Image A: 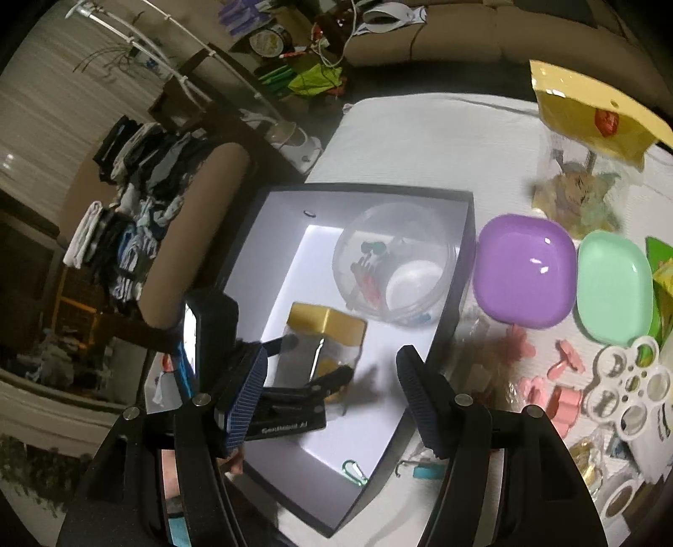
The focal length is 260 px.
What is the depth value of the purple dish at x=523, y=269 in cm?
23.5
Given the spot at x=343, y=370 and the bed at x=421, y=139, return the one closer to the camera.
spot at x=343, y=370
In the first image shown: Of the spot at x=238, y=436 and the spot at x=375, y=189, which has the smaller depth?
spot at x=238, y=436
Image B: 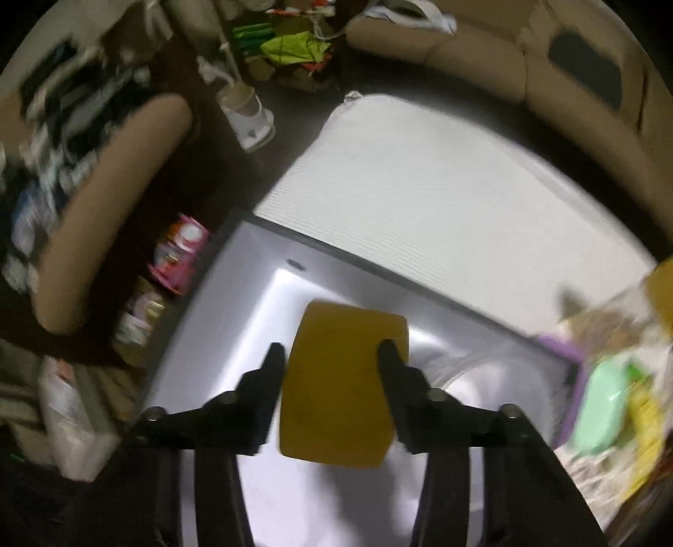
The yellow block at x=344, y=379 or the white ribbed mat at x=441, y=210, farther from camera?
white ribbed mat
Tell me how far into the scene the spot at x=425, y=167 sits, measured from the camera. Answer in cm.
29.6
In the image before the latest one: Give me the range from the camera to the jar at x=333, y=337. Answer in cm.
25.6
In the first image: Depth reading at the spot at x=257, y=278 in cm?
36.6
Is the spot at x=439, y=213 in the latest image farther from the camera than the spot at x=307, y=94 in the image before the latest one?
no
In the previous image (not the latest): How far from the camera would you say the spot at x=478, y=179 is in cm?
29.7
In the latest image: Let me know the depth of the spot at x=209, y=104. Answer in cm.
54.7
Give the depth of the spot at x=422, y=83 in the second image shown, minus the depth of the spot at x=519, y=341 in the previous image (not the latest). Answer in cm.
42.0
